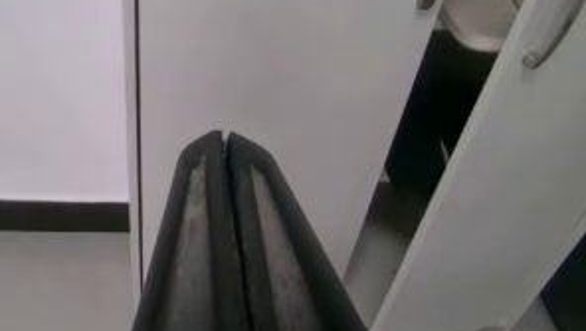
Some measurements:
Which is the more faraway one, point x=143, y=68 or point x=20, y=284?
=> point x=20, y=284
How long would a straight line from point x=38, y=274 to point x=44, y=248 be?
=> 2.0 in
Point x=363, y=40 or point x=44, y=248: which one is nearer the camera?
=> point x=363, y=40
Of the two, point x=99, y=56 and point x=373, y=226, which is closest to the camera?
=> point x=99, y=56
So how far away from us is point x=38, y=274 in this picture?
=> 38.4 in
From point x=363, y=40, how far is point x=143, y=68?
=> 7.0 in
